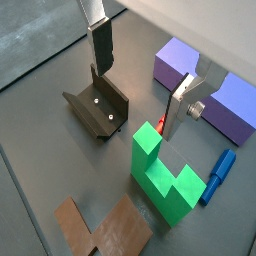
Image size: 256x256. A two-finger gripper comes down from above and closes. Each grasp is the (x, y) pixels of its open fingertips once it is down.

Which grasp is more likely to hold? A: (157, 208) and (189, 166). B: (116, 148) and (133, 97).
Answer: A

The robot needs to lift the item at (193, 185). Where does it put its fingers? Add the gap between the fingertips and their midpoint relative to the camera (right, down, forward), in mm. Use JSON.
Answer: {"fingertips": [[134, 181], [167, 139]], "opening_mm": 74, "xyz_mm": [41, 36, 235]}

